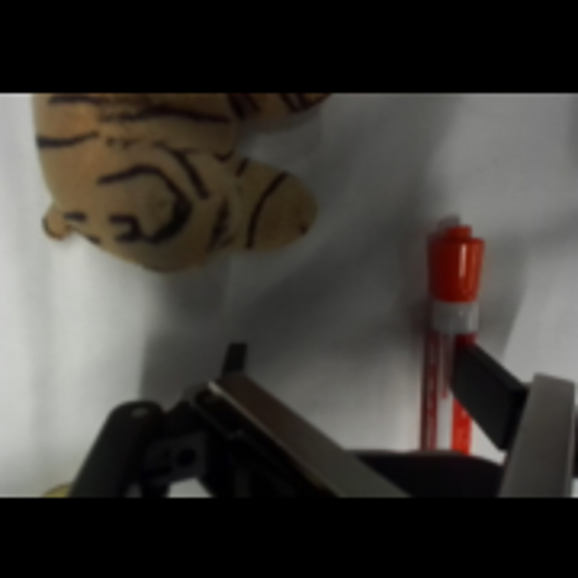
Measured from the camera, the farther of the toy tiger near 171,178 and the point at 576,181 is the point at 576,181.
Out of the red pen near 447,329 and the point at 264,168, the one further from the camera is the red pen near 447,329.
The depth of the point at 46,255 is 0.149 m.
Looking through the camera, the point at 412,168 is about 0.155 m away.
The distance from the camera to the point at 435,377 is 0.170 m.
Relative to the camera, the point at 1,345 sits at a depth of 0.154 m.
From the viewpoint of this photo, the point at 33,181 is 0.144 m away.
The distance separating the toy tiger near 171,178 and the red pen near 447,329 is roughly 0.127 m.
